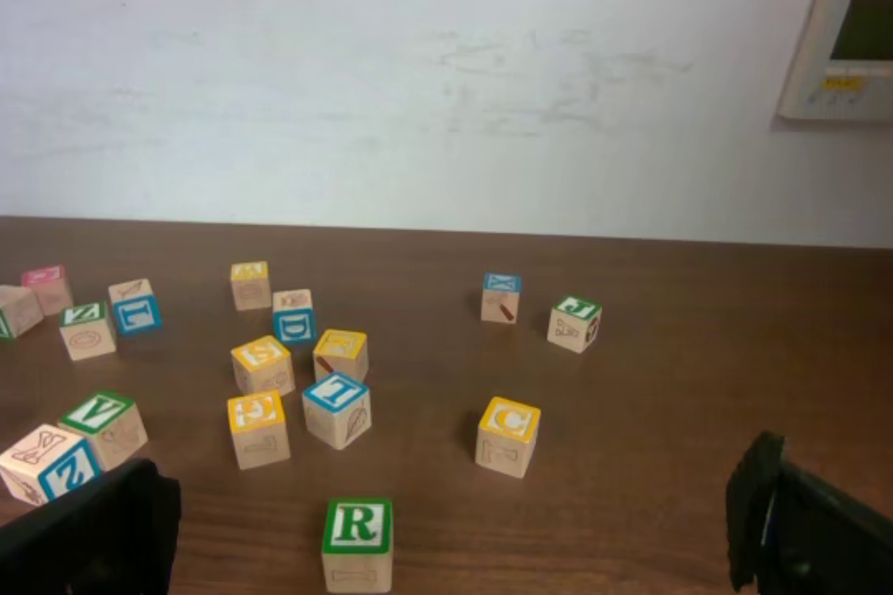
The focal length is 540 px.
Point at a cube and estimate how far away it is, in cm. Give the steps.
Location: (508, 427)
Edge pixels: (496, 470), (517, 404)
Size in pixels = √((517 − 496)² + (470 − 404)²) = 69 px
True size ≈ 4.0 cm
Distance from the camera = focal length × true size / size in pixels = 540 × 4.0 / 69 = 31.3 cm
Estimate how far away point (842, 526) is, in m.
0.068
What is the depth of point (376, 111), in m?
0.564
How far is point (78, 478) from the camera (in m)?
0.291
